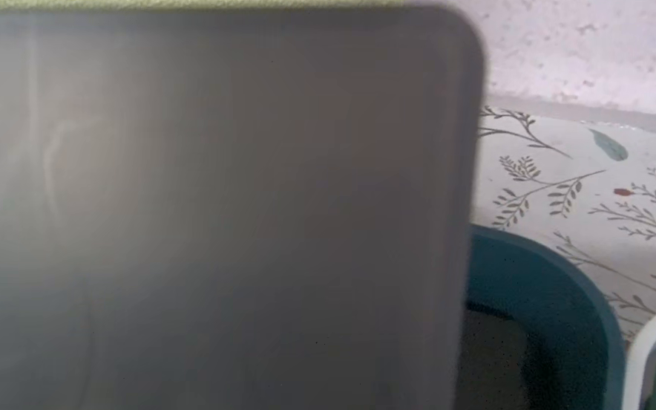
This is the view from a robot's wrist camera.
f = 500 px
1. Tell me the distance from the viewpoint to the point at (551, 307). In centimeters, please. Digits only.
26
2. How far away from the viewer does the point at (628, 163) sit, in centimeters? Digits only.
38
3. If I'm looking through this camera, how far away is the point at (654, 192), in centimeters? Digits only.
36
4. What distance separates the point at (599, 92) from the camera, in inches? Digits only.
17
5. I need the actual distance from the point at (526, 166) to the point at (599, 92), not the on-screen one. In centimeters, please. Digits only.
10
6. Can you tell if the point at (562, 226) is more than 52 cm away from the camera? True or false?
false
